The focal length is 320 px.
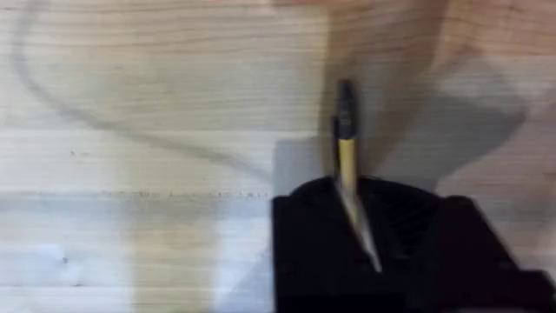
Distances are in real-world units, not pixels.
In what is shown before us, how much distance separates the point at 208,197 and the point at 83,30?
0.119 meters

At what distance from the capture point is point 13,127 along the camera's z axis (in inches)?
7.50

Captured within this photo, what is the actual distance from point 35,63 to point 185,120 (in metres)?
0.085

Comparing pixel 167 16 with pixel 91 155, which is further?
pixel 91 155

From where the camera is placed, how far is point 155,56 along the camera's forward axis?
17.2 centimetres

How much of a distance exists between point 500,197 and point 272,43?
18.6cm

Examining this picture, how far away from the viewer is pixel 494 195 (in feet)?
0.707

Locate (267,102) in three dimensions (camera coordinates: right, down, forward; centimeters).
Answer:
(-0.5, -3.3, 18.4)

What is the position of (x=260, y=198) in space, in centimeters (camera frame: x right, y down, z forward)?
(-1.1, 2.7, 21.6)

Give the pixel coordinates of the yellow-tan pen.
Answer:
(350,187)

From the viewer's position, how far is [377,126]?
19.1 cm

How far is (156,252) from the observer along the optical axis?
238 mm

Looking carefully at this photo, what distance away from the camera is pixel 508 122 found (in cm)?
19.1

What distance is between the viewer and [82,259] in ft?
0.791

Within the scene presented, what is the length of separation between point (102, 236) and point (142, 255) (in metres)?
0.031

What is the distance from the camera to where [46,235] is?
9.04 inches

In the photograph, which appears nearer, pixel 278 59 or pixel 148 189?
pixel 278 59
